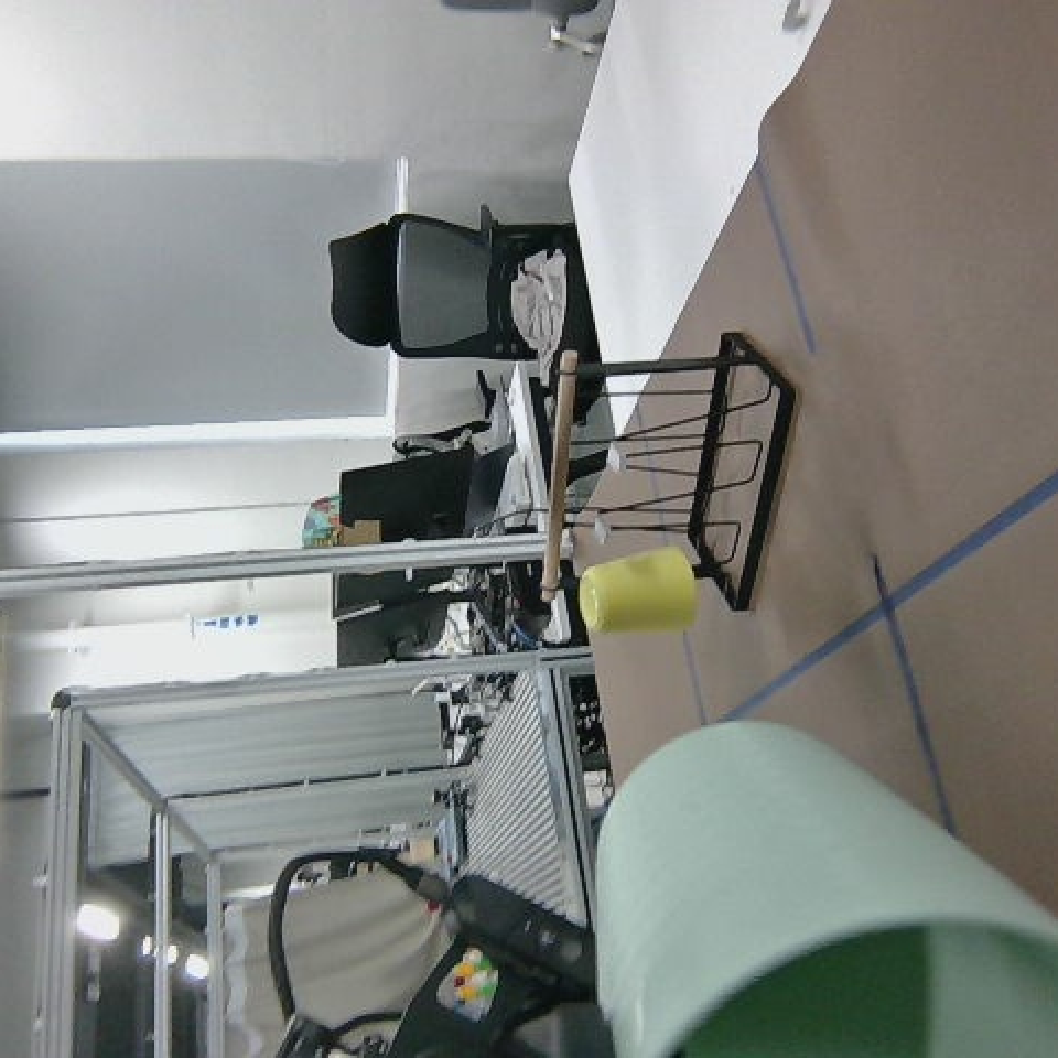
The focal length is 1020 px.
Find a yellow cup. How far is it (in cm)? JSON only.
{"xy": [640, 594], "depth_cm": 86.6}
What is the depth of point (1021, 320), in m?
0.556
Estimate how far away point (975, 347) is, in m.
0.598
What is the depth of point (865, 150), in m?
0.695
